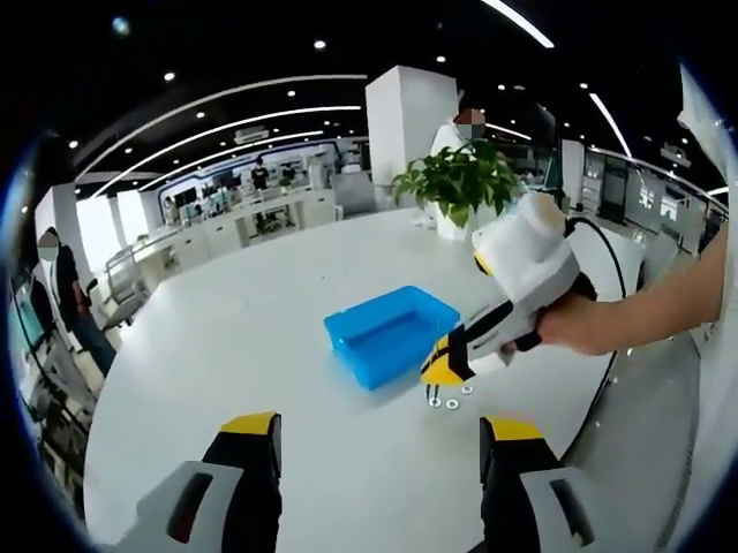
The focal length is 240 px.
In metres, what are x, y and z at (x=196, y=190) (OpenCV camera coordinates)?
(-3.922, -2.291, 3.643)

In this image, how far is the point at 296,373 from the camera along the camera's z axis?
1.100 ft

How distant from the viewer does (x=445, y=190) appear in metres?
0.660

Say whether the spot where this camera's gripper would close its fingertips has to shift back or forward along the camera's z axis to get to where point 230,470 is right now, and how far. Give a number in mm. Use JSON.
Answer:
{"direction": "back", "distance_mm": 65}

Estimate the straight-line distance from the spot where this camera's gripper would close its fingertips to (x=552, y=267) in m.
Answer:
0.141

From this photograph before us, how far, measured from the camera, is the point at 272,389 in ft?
1.011

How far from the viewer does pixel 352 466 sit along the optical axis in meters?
0.215

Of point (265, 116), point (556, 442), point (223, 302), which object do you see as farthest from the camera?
point (265, 116)

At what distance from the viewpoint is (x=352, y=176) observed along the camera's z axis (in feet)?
8.174

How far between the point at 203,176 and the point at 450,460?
19.699 feet

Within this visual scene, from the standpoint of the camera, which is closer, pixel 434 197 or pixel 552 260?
pixel 552 260

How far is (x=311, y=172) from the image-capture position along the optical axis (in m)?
2.911

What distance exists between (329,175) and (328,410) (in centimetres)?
330.9

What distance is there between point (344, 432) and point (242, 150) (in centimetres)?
581.3

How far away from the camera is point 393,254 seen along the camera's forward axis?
696 mm

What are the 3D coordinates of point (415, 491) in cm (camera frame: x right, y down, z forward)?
(3.3, 19.2, 18.5)

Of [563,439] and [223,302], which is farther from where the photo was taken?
[223,302]

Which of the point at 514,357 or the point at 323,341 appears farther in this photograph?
the point at 323,341

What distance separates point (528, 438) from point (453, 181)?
0.647 meters

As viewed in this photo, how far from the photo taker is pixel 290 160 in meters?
4.407

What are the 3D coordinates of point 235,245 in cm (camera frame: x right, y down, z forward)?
(-153.4, -55.5, 217.6)

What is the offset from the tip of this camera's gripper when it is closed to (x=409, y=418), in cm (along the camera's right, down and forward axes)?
(2.9, 8.4, 14.7)

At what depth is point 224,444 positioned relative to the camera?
6.3 cm

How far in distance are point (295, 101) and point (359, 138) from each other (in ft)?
5.966

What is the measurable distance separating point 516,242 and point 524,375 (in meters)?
0.235

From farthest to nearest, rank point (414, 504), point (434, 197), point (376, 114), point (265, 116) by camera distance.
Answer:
point (265, 116) > point (376, 114) > point (434, 197) > point (414, 504)

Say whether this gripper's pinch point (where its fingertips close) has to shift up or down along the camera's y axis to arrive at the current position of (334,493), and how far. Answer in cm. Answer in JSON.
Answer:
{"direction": "down", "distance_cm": 14.0}
